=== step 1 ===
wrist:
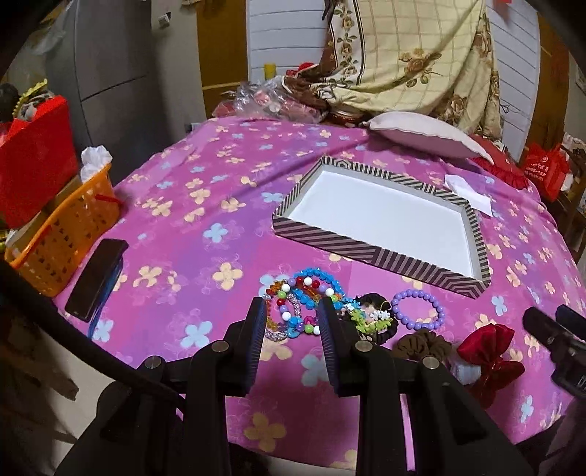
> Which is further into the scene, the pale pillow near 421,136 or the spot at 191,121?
the spot at 191,121
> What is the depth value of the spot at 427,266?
250 mm
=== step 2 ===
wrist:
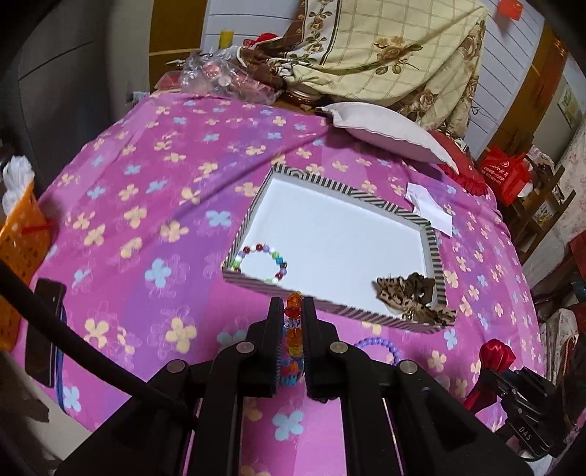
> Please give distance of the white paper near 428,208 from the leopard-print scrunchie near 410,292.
261 mm
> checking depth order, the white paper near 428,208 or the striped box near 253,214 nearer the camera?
the striped box
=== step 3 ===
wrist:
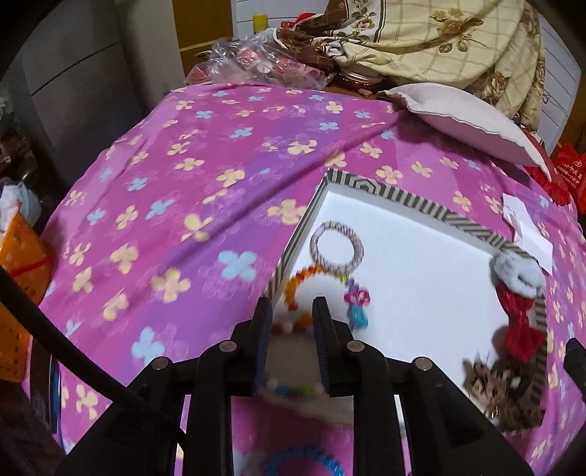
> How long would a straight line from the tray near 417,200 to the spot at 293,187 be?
149 mm
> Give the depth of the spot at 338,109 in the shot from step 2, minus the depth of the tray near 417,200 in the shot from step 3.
339 mm
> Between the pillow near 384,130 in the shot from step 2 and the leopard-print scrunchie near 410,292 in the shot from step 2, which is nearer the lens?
the leopard-print scrunchie
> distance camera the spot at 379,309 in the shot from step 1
239 mm
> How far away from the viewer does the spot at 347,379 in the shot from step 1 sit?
65 mm
